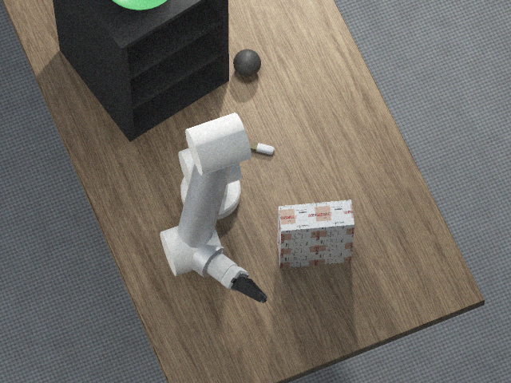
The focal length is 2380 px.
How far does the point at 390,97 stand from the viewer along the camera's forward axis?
260.93 inches

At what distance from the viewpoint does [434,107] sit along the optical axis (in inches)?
260.46

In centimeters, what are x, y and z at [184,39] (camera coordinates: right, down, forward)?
(-16.2, -34.6, 541.7)

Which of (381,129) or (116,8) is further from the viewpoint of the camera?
(381,129)

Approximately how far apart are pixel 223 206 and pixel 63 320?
3.137 ft

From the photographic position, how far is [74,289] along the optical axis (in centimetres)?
637.6

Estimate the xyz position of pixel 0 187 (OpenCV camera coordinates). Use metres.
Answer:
(-0.696, -0.012, 6.504)

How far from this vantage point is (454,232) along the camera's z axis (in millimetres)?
6453

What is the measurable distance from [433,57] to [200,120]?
47.30 inches

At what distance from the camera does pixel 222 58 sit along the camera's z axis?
5.616 m

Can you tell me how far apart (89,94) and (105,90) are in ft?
0.453

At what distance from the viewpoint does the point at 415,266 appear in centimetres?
552.0

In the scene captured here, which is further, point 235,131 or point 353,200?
point 353,200

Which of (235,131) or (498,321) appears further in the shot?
(498,321)

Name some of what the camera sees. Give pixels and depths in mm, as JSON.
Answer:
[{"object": "box", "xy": [315, 234], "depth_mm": 5360}, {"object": "ball", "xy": [247, 62], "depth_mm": 5675}]

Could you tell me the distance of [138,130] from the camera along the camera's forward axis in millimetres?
5650

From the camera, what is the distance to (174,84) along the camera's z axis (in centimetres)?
555.2

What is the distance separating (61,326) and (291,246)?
1121 mm
